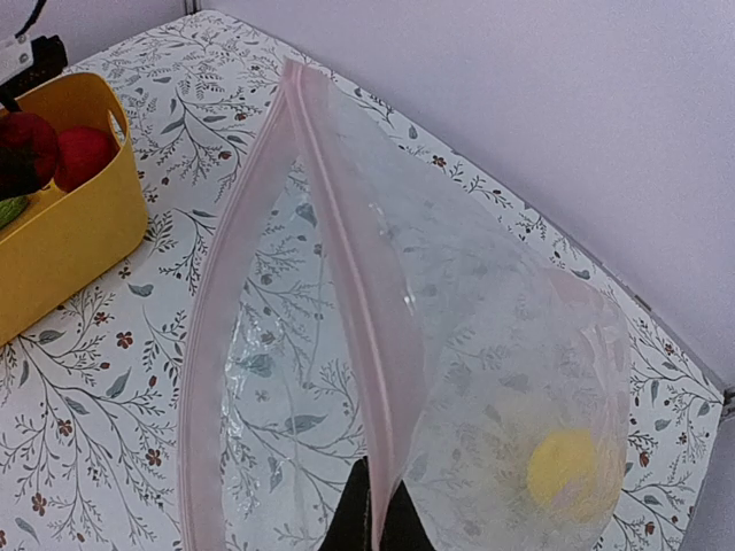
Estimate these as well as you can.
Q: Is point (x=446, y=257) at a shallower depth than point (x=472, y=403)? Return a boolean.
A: false
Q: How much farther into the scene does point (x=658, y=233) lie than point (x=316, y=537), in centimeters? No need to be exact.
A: around 12 cm
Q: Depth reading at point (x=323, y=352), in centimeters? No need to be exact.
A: around 31 cm
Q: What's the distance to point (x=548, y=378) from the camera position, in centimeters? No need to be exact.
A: around 32 cm
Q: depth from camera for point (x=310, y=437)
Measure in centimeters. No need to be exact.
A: around 28 cm
